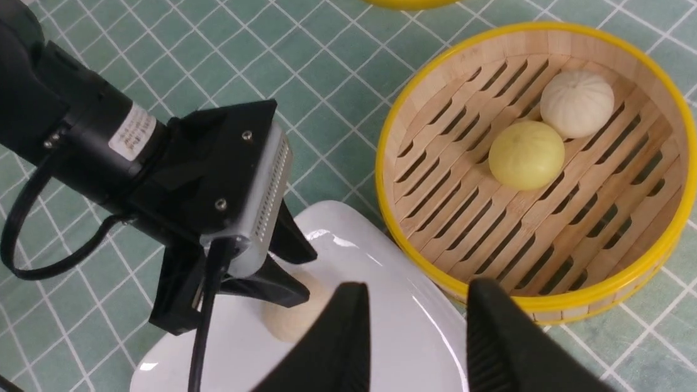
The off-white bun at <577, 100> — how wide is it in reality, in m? about 0.051 metres
